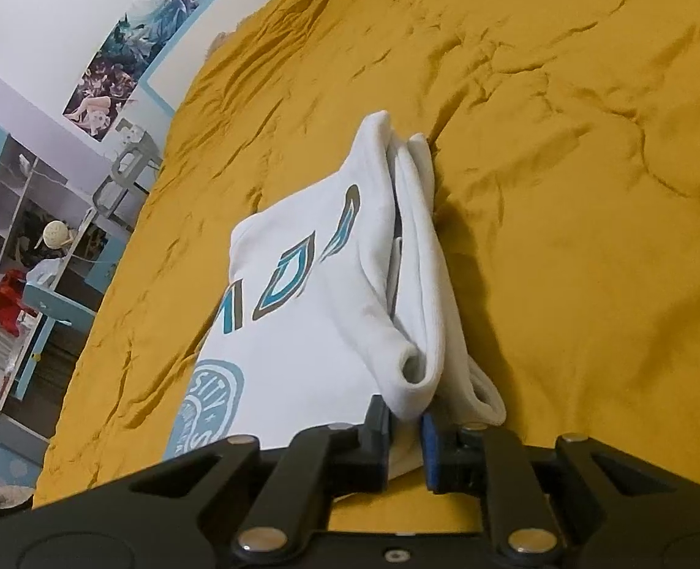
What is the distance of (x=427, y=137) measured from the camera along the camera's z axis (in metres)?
0.348

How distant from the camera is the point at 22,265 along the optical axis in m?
2.427

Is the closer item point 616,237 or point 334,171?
point 616,237

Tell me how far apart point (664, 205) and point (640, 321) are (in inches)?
2.19

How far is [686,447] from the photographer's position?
97 mm

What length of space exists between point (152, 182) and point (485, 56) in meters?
1.849

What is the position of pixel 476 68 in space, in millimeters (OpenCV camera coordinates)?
(107, -192, 360)

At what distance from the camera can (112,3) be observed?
152.0 centimetres

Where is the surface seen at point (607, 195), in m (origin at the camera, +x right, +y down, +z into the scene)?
(0.113, -0.041, 0.176)

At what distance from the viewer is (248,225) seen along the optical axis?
1.484 ft

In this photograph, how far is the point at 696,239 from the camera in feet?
0.419

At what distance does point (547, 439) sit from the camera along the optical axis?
13.6cm

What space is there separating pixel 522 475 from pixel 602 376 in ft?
0.258

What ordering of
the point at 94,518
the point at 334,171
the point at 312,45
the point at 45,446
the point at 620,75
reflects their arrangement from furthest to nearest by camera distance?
the point at 45,446, the point at 312,45, the point at 334,171, the point at 620,75, the point at 94,518

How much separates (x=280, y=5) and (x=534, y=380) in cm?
153.2

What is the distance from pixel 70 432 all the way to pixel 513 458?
94.0 cm

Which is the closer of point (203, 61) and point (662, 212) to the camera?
point (662, 212)

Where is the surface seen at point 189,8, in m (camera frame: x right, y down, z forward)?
(-0.702, -1.155, 1.575)

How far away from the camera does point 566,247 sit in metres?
0.180

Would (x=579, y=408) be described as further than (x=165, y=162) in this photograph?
No

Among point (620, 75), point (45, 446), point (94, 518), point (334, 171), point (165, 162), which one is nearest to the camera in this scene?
point (94, 518)

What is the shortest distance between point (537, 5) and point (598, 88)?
0.681 feet

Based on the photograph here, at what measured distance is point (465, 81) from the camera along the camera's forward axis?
355 millimetres
